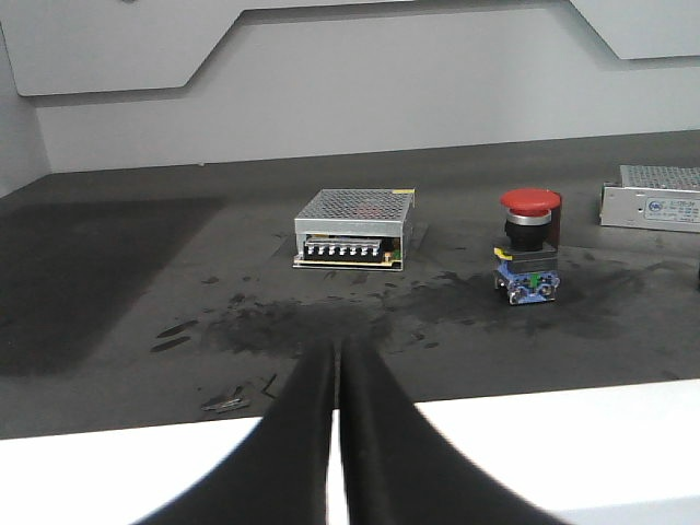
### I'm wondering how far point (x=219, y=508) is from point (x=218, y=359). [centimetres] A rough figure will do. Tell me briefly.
Around 29cm.

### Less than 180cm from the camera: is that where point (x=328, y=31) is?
Yes

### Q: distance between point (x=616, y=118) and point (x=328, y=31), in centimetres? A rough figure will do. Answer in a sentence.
I get 54cm.

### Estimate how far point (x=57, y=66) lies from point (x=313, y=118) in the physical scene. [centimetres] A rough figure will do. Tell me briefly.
About 42cm apart.

